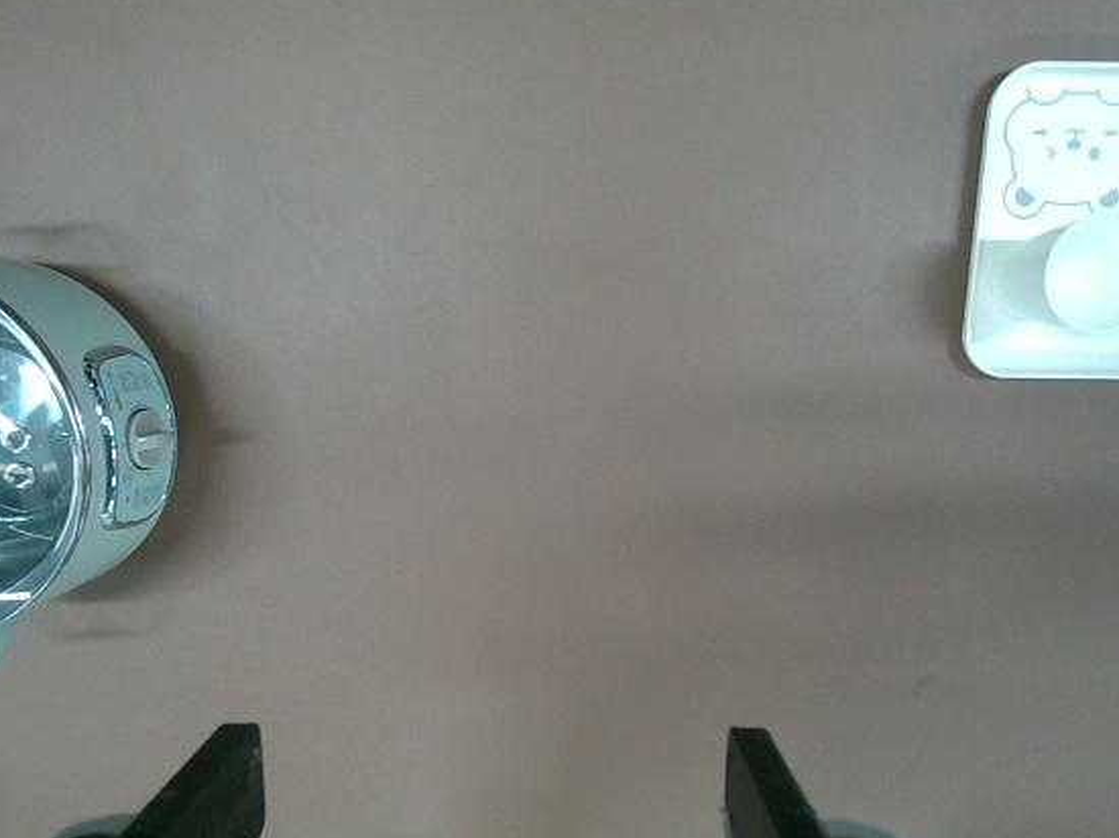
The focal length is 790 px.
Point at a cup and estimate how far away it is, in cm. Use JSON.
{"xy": [1099, 279], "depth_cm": 50.3}
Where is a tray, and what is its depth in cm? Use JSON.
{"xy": [1087, 354], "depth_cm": 59.2}
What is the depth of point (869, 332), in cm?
59.5
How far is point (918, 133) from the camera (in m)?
0.569
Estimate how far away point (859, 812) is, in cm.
66.9
